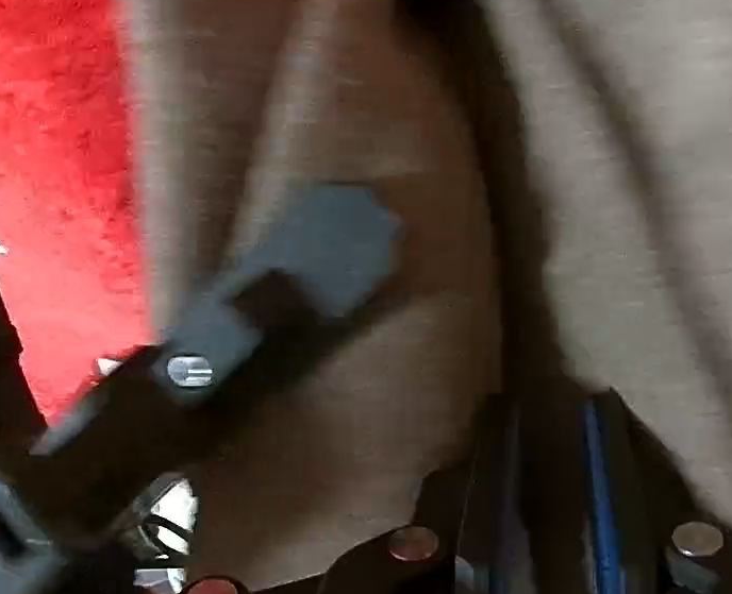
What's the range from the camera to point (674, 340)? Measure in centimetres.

9.9 cm

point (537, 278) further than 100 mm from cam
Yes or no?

yes

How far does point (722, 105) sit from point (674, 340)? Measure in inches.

1.6 in

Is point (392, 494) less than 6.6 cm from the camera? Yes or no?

no

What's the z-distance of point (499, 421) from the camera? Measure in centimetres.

11.7 cm

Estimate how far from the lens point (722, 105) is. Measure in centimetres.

8.6 cm

